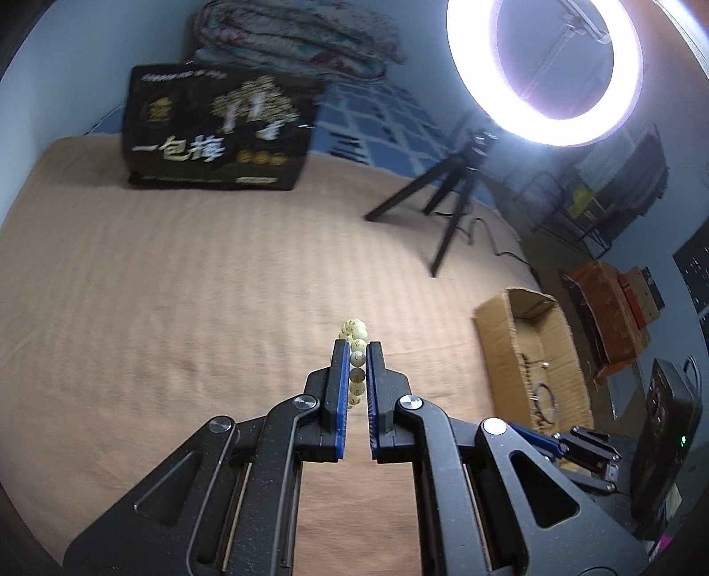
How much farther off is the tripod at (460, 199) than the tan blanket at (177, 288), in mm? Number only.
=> 101
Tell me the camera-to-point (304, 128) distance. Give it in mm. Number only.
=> 282
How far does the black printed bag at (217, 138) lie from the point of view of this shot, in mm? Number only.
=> 247
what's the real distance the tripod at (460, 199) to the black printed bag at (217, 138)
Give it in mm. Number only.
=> 298
